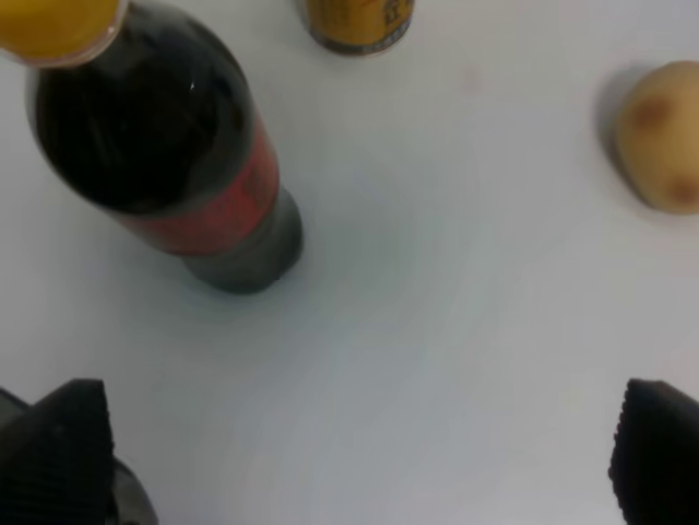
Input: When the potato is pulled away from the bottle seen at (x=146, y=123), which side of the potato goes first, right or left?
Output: right
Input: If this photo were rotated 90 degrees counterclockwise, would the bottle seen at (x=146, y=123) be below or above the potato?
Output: below
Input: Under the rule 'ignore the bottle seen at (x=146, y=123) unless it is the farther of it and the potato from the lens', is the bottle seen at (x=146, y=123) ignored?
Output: yes
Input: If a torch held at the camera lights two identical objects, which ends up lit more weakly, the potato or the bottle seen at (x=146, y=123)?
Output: the potato
